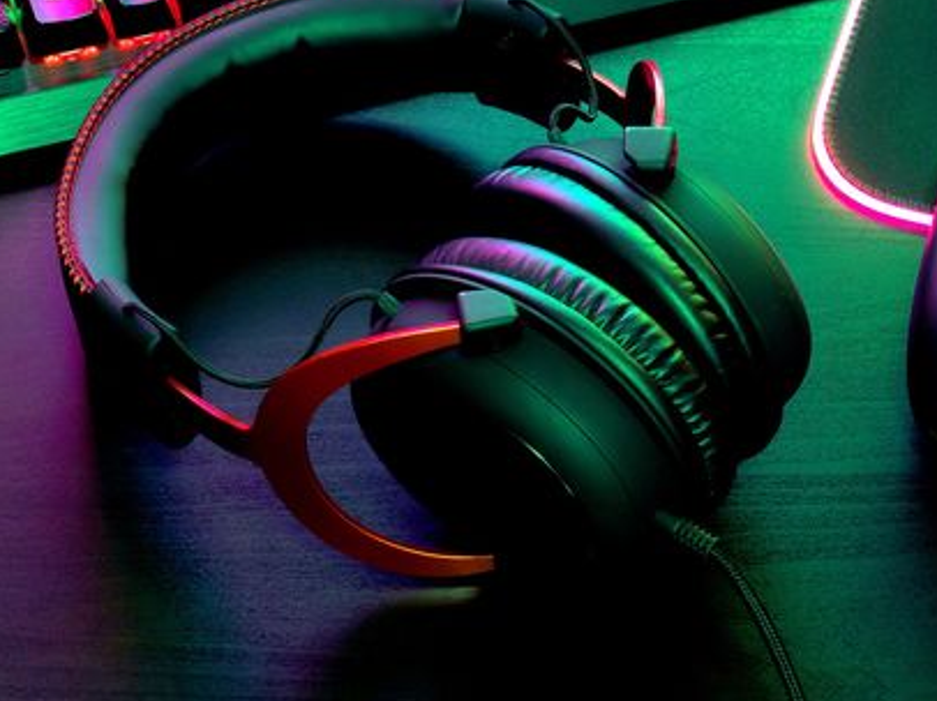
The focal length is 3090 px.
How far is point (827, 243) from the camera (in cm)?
91.1
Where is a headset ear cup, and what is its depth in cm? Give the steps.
Position in the image: (541, 409)
Edges: (393, 321), (711, 501)
Size in pixels = √((711 − 393)² + (501 − 321)²) = 365 px
Real size ≈ 9.1 cm
Distance = focal length × real size ÷ size in pixels = 3090 × 9.1 ÷ 365 = 77.0 cm
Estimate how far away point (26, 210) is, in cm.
91.6
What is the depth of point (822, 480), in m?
0.850
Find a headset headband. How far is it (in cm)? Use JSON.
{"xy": [278, 86], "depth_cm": 88.8}
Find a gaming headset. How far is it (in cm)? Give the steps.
Position in the image: (499, 319)
Edges: (98, 104), (776, 423)
Size in pixels = √((776 − 98)² + (423 − 104)²) = 749 px
Real size ≈ 19.2 cm
Distance = focal length × real size ÷ size in pixels = 3090 × 19.2 ÷ 749 = 79.2 cm
